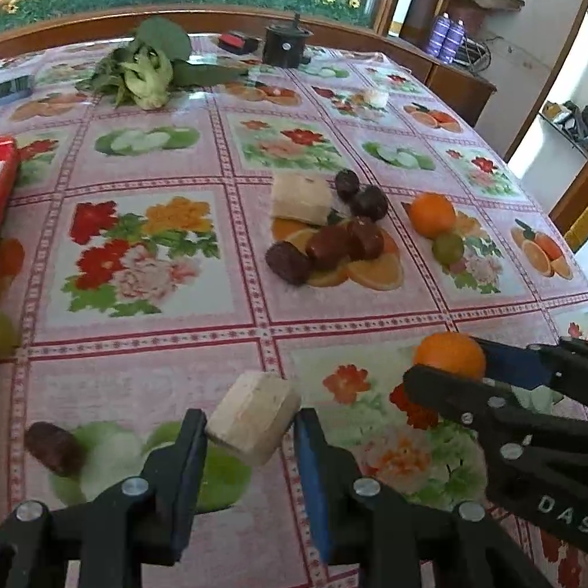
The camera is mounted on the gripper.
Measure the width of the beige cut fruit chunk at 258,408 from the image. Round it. 1 inch
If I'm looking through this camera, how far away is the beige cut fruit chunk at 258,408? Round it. 4 inches
